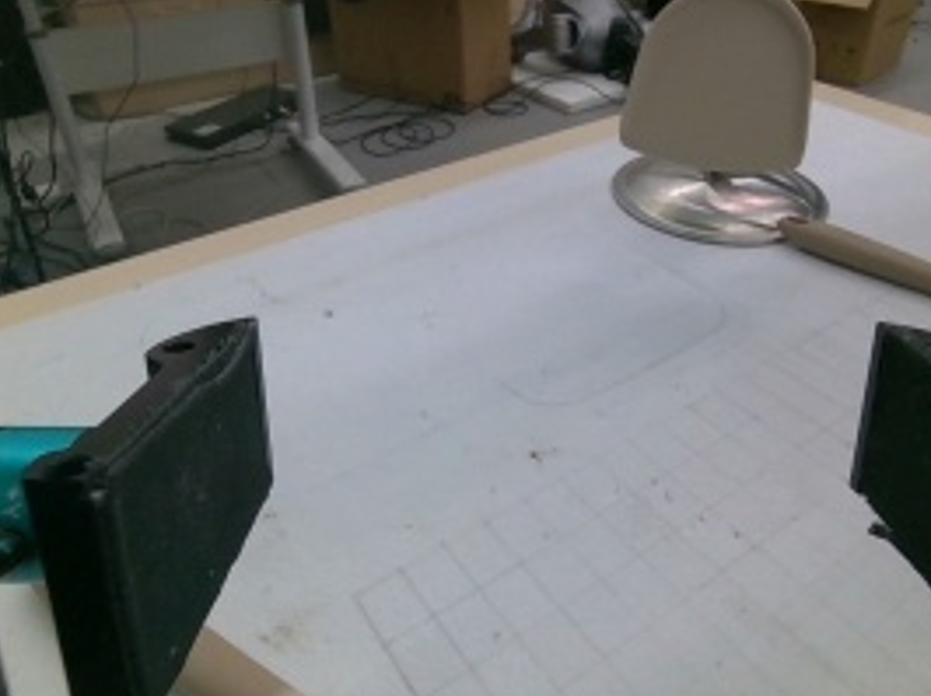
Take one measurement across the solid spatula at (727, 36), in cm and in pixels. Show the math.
Actual span ≈ 8.6 cm
Edge pixels: (655, 22), (810, 53)
Span in the image = sqrt((810 - 655)^2 + (53 - 22)^2) = 158 px
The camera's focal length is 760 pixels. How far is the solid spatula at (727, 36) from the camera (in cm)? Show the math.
Depth = focal length * actual span / span in the image = 760 * 8.6 / 158 = 41.4 cm
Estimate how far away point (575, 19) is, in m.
2.528
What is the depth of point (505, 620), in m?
0.269
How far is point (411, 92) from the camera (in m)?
2.461
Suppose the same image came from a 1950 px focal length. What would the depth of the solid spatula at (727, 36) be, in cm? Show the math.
Depth = focal length * actual span / span in the image = 1950 * 8.6 / 158 = 106.1 cm
